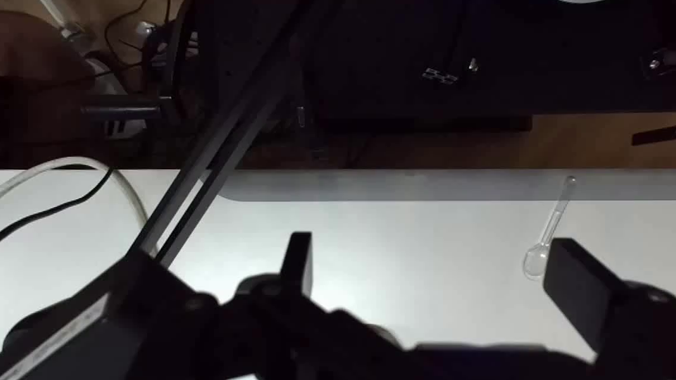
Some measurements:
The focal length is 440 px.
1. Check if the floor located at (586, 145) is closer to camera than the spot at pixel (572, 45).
No
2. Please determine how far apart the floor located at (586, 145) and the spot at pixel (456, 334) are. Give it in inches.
Estimated: 36.0 in.
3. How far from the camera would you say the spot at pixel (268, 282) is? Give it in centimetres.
Around 11.7 cm.
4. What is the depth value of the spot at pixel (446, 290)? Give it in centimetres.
The camera is 48.4 cm from the spot at pixel (446, 290).
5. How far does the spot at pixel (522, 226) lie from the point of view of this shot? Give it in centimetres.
Roughly 48.5 cm from the viewpoint.
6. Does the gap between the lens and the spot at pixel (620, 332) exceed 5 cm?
Yes
